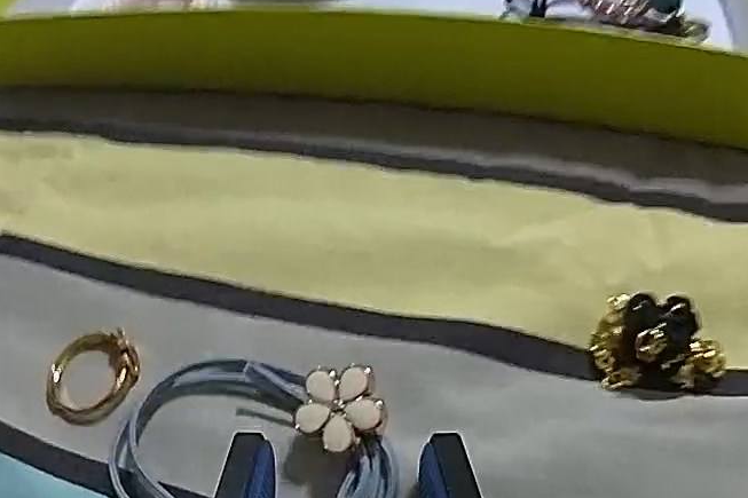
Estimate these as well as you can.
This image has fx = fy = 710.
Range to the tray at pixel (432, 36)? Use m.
about 0.180m
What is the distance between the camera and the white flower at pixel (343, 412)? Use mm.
about 127mm
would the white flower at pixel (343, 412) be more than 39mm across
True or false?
false
